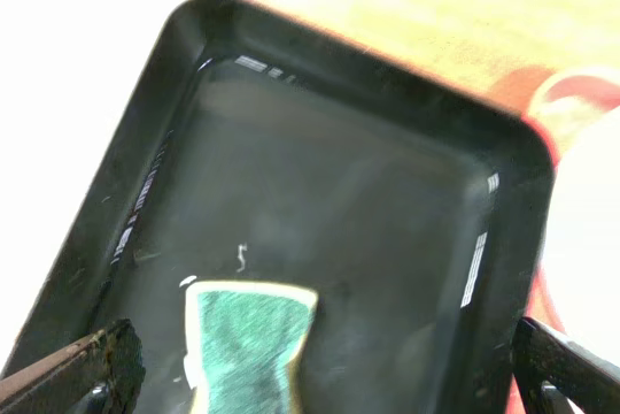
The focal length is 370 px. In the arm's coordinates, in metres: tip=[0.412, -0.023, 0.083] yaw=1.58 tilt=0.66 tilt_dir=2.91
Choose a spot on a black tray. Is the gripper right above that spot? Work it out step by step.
Black tray: at (294, 151)
Spot straight below the gripper: (296, 314)
Offset right in the picture ≈ 0.000 m
Offset up in the picture ≈ 0.079 m
Picture right, in the arm's axes = (cos(yaw), sin(yaw)) = (cos(1.58), sin(1.58)) = (-0.009, 1.000)
Picture up, in the arm's axes = (-sin(yaw), cos(yaw)) = (-1.000, -0.009)
Move = offset right × picture right + offset up × picture up = 0.000 × (-0.009, 1.000) + 0.079 × (-1.000, -0.009) = (-0.079, -0.001) m
New position = tip + move = (0.412, -0.023) + (-0.079, -0.001) = (0.333, -0.024) m
Length of the move = √((-0.079)² + (-0.001)²) = 0.079 m
Lined up (within 0.02 m)? 0.079 ≥ 0.02, so no
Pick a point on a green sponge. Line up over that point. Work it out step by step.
Green sponge: at (248, 316)
Spot straight below the gripper: (296, 314)
Offset right in the picture ≈ -0.020 m
Offset up in the picture ≈ -0.001 m
Picture right, in the arm's axes = (cos(yaw), sin(yaw)) = (cos(1.58), sin(1.58)) = (-0.009, 1.000)
Picture up, in the arm's axes = (-sin(yaw), cos(yaw)) = (-1.000, -0.009)
Move = offset right × picture right + offset up × picture up = -0.020 × (-0.009, 1.000) + (-0.001) × (-1.000, -0.009) = (0.001, -0.020) m
New position = tip + move = (0.412, -0.023) + (0.001, -0.020) = (0.413, -0.043) m
Length of the move = √(0.001² + (-0.020)²) = 0.02002 m
Already lined up (within 0.02 m)? 0.02002 ≥ 0.02, so no
